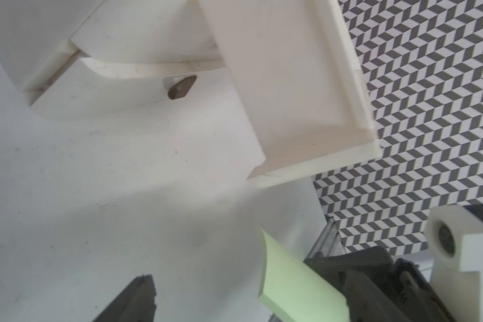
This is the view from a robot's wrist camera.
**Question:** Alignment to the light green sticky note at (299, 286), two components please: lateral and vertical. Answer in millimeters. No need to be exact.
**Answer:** 39 millimetres right and 69 millimetres down to line up with the light green sticky note at (299, 286).

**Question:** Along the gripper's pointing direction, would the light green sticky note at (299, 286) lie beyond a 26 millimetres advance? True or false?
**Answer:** True

